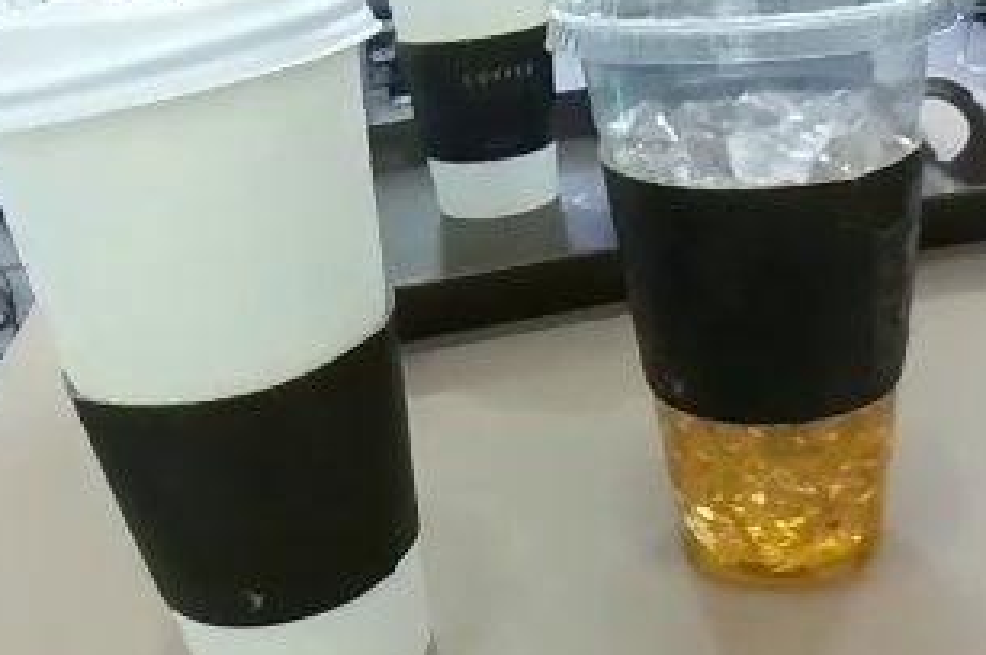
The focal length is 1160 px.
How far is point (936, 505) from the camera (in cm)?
31.9
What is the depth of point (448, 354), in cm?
45.0
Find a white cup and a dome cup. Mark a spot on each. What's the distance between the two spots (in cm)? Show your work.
White cup: at (239, 386), depth ≈ 22.1 cm
Dome cup: at (775, 261), depth ≈ 24.3 cm
Difference in the image plane ≈ 11.2 cm
Depth difference = 24.3 - 22.1 = 2.2 cm
Total distance = sqrt(difference in the image plane^2 + depth difference^2) = sqrt(11.2^2 + 2.2^2) = 11.4 cm
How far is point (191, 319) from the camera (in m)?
0.210
